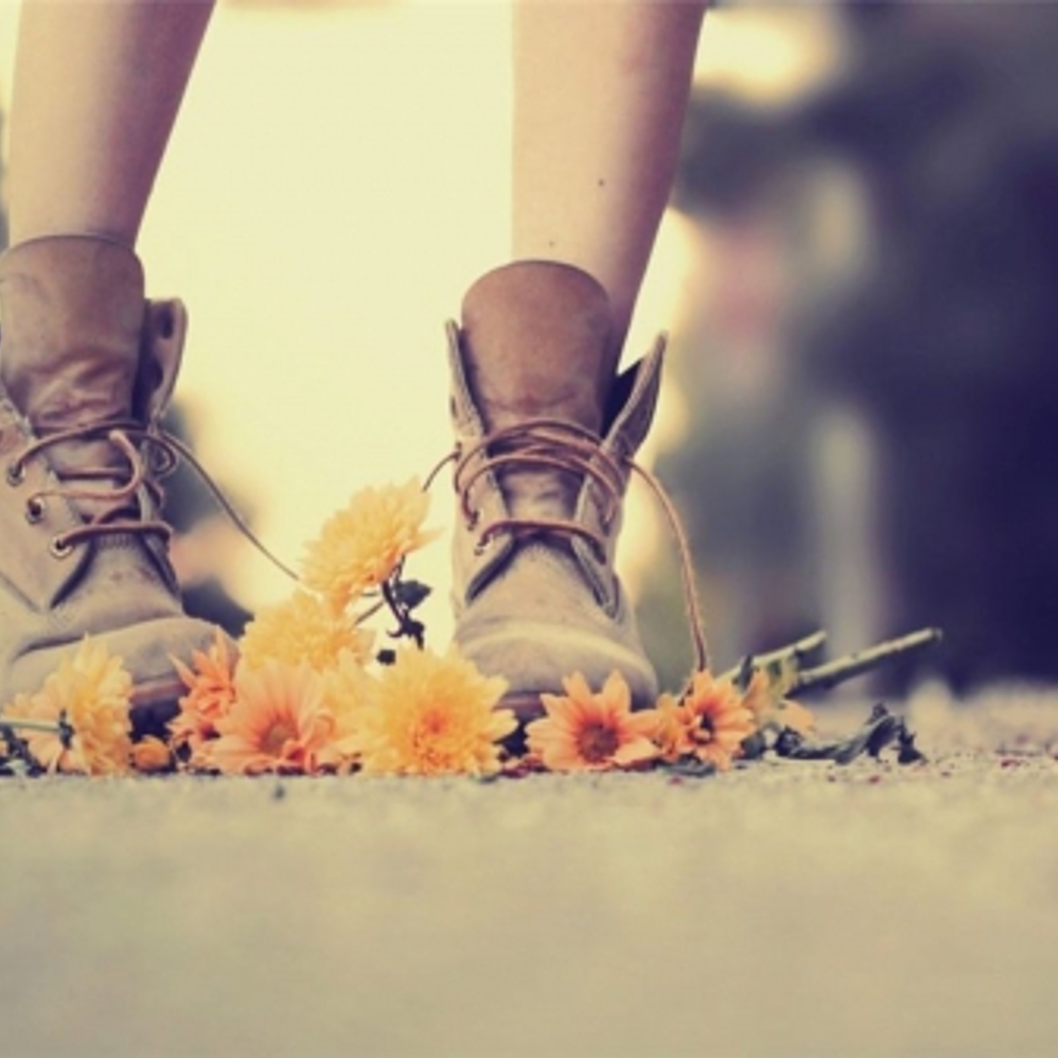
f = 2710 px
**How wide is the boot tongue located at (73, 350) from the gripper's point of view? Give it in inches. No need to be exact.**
2

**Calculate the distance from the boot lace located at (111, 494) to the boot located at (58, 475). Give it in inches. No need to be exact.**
1

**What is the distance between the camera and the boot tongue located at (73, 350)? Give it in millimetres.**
1017

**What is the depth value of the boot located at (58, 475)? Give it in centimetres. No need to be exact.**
102

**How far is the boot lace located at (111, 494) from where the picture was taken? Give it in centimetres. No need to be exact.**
101

